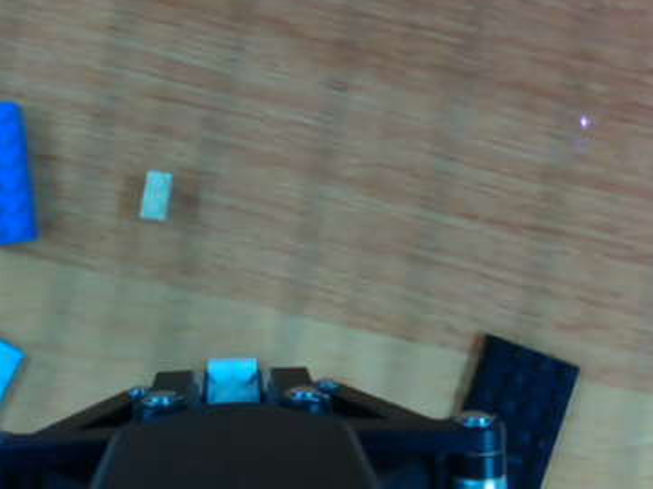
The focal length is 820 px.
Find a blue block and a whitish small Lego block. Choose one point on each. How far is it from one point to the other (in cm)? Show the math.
Blue block: pixel (6, 213), depth ≈ 27.9 cm
Whitish small Lego block: pixel (160, 182), depth ≈ 27.7 cm
Offset across the image ≈ 5.4 cm
Depth offset = 27.9 − 27.7 = 0.2 cm
Distance = √(offset across the image² + depth offset²) = √(5.4² + 0.2²) = 5.4 cm
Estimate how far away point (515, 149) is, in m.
0.287
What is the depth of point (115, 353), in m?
0.285
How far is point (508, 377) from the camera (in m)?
0.277
